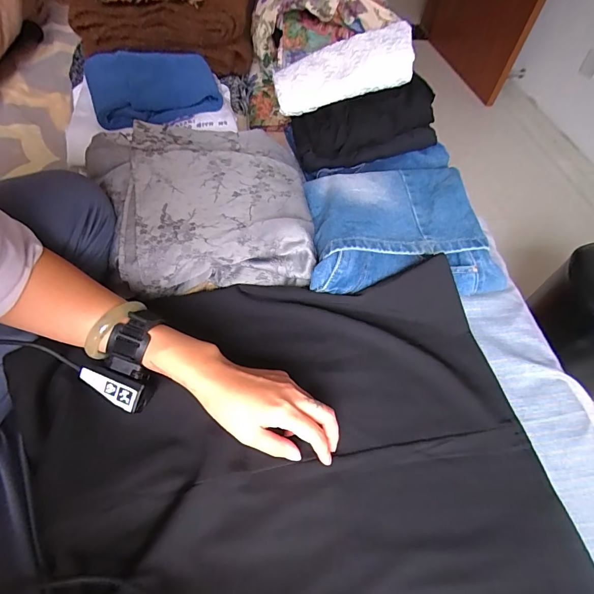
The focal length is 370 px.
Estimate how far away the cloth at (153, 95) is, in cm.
59.9
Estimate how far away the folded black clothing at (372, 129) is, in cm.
60.9
